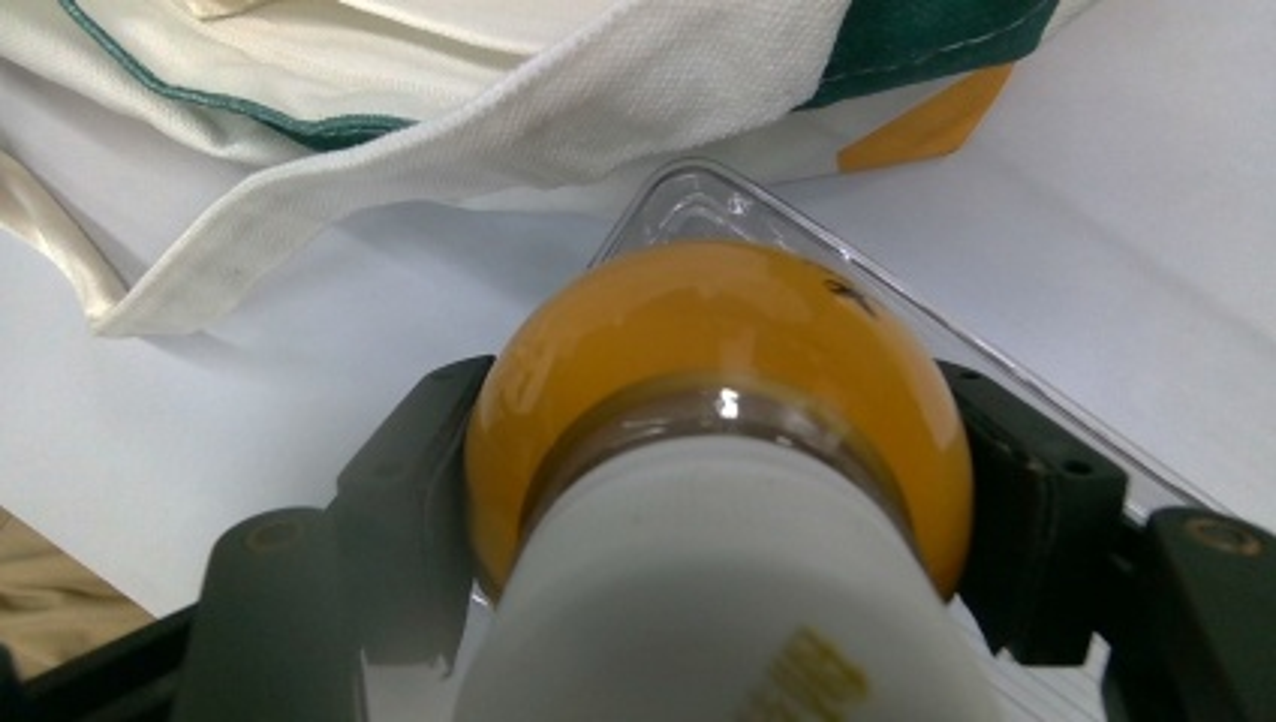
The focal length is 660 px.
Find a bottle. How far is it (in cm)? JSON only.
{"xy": [720, 461], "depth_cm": 6.1}
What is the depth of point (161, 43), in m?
0.12
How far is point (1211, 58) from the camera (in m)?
0.18
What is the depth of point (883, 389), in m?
0.07
